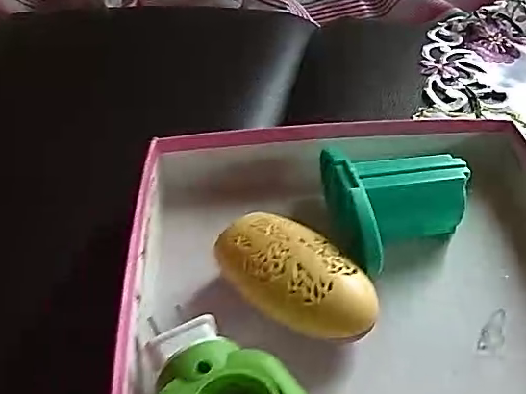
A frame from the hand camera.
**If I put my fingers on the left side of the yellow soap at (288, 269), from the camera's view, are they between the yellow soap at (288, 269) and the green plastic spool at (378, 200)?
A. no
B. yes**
A

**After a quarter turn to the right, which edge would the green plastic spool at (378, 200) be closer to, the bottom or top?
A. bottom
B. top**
A

